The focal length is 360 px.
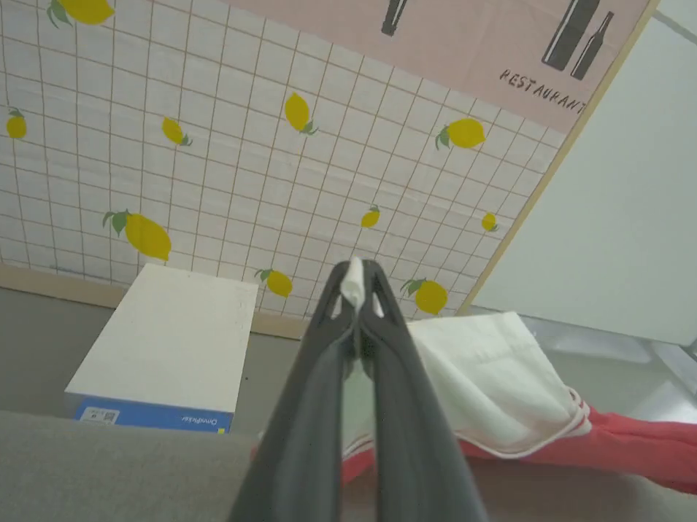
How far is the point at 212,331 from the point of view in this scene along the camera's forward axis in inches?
24.33

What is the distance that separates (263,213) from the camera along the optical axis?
654mm

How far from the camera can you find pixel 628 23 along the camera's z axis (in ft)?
1.76

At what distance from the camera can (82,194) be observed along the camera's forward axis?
0.60m

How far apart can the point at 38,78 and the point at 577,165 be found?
1.08 m

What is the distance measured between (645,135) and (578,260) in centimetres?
36.5

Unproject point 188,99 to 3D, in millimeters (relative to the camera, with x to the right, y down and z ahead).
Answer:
(-246, -249, 528)

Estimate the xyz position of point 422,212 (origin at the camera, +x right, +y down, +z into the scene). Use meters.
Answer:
(0.143, -0.095, 0.688)

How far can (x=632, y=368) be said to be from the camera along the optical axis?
1259 millimetres

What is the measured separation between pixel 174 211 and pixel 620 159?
40.44 inches

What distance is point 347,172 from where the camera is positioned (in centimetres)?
62.6

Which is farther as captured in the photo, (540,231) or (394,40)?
(540,231)

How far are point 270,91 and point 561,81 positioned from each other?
0.48 metres

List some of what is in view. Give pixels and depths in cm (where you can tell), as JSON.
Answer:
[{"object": "white box", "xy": [169, 341], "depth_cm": 57.4}, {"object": "pink poster", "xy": [497, 41], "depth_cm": 53.2}, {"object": "lemon-print tiled panel", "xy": [206, 166], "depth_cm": 59.2}, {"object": "plain white wall", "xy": [665, 181], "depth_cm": 91.4}, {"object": "white sleeve", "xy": [490, 378]}]

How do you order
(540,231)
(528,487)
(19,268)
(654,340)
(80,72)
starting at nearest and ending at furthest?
(528,487) → (80,72) → (19,268) → (540,231) → (654,340)

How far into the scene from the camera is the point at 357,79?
54.0 cm

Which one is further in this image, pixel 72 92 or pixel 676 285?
pixel 676 285

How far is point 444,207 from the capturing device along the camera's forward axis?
2.256 ft
